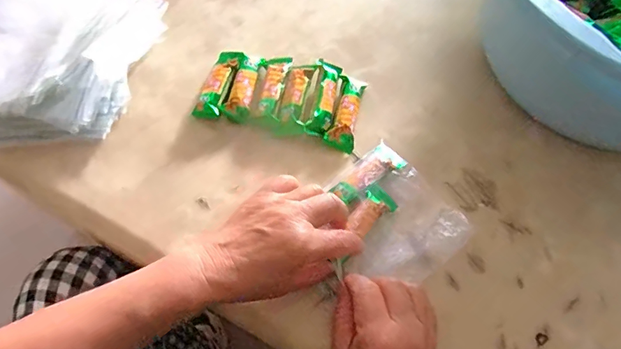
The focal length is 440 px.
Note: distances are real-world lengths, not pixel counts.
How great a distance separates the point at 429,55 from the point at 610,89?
18.2 cm

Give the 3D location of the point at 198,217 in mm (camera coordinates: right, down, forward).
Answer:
(-108, 42, 422)

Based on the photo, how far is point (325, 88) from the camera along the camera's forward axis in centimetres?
45.4

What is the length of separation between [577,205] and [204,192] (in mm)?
363

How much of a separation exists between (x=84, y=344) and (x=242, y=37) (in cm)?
36.2

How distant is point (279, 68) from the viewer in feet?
1.52

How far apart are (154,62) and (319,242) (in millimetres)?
297

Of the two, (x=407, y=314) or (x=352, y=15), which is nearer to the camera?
(x=407, y=314)

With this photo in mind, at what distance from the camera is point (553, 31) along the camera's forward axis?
0.45 m

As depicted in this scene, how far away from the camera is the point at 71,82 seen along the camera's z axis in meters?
0.42

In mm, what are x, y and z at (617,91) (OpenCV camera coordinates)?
(294, -80, 419)

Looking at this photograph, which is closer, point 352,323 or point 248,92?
point 352,323

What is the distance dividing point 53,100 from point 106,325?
22.6 centimetres

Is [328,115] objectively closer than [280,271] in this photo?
No

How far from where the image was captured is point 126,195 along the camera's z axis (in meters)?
0.43

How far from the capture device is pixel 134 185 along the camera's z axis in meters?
0.44

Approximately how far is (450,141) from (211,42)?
11.55 inches

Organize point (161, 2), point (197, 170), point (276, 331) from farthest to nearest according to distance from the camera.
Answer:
point (161, 2) → point (197, 170) → point (276, 331)

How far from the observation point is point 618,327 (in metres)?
0.37

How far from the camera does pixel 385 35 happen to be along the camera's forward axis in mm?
519

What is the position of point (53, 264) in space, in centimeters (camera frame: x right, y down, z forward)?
(-25.2, 8.9, 42.9)

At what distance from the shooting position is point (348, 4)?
53.8 centimetres

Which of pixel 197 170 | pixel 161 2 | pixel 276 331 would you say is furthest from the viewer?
pixel 161 2
